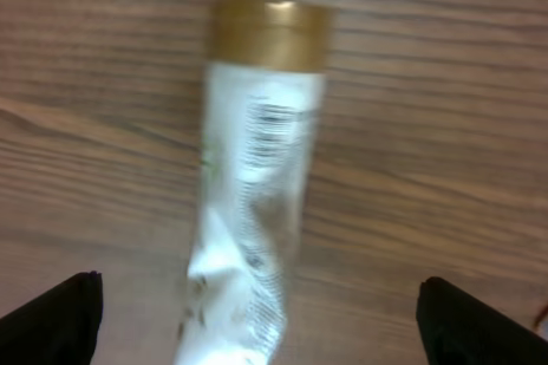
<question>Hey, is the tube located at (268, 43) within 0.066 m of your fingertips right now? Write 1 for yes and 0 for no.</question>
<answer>0</answer>
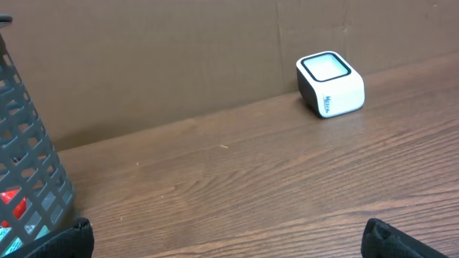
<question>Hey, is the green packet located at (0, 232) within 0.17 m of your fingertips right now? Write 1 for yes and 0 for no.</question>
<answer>0</answer>
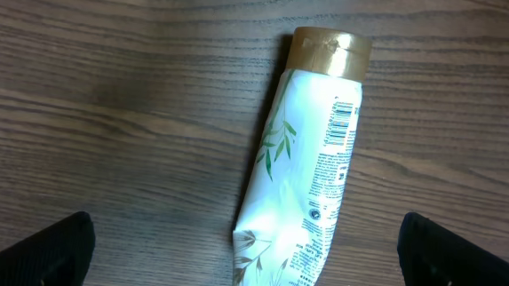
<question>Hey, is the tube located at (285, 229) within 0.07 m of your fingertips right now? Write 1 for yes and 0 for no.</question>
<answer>0</answer>
